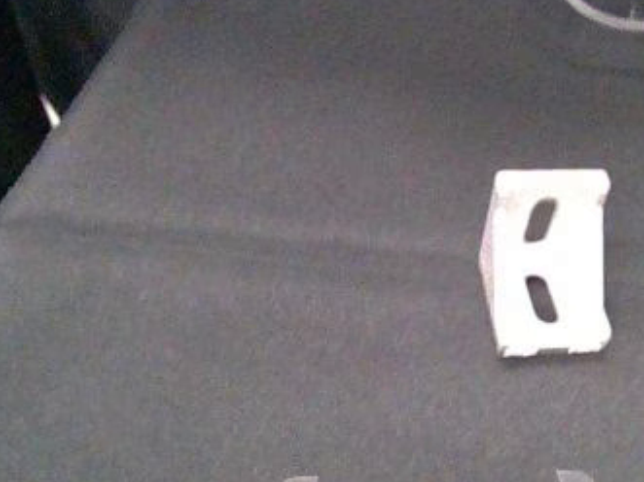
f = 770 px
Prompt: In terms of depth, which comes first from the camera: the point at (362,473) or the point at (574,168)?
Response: The point at (362,473)

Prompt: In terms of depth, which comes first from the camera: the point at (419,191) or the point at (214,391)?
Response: The point at (214,391)

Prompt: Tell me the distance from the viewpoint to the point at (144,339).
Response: ~0.242 m

